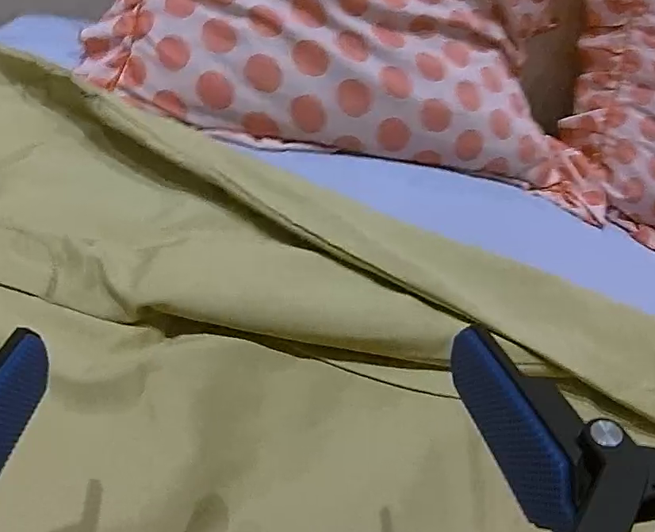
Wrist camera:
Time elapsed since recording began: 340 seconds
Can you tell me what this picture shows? A gripper with blue pads is held over rumpled olive-green fabric, with a light blue sheet and white pillows with orange polka dots behind it.
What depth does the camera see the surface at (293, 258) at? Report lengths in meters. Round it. 0.25
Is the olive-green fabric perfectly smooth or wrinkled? Wrinkled, with folds
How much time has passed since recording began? 340 seconds
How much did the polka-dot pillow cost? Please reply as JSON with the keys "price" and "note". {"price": null, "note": "The price can't be told from the photo."}
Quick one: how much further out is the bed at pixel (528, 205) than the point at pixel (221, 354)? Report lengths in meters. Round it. 0.21
